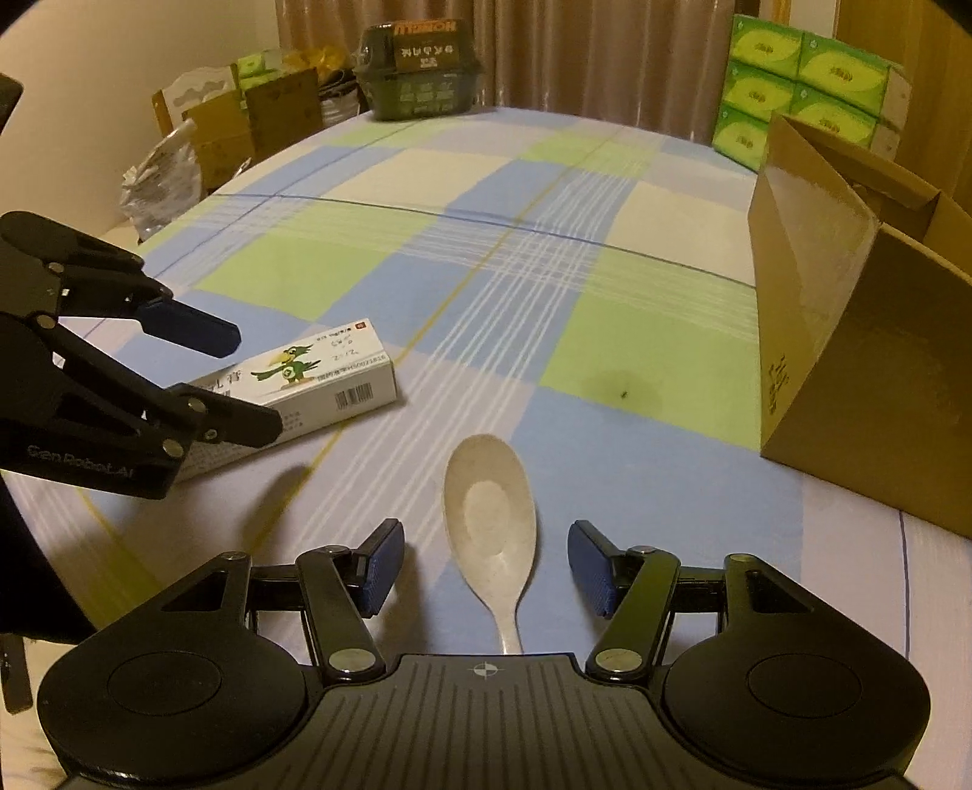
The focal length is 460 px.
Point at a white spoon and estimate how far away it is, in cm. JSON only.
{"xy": [487, 500], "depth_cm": 15.2}
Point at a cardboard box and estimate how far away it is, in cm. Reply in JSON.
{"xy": [855, 388], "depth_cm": 14.5}
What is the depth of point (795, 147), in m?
0.21
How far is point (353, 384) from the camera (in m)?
0.20
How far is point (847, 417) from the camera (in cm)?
15.5
